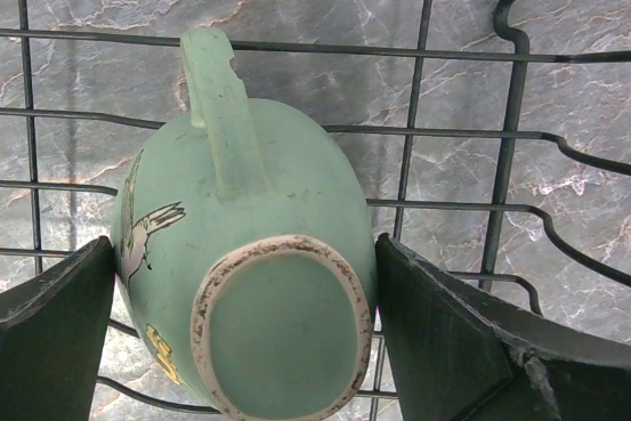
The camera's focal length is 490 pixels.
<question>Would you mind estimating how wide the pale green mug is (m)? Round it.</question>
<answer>0.07 m</answer>
